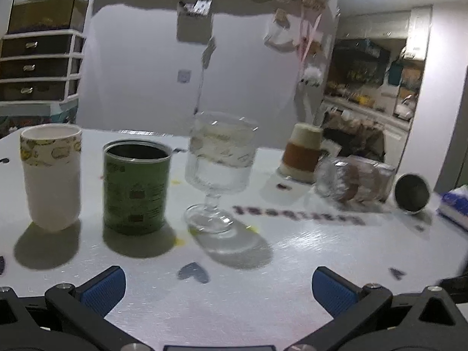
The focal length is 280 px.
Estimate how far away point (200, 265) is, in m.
0.263
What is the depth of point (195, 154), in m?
0.285
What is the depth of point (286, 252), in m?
0.306
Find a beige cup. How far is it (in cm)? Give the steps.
Pixel: (302, 151)
Edge pixels: (294, 179), (310, 124)
Span in the image = sqrt((310 - 294)^2 + (179 - 124)^2) = 57 px
True span: about 10.9 cm
Depth = focal length * true span / span in the image = 280 * 10.9 / 57 = 53.5 cm
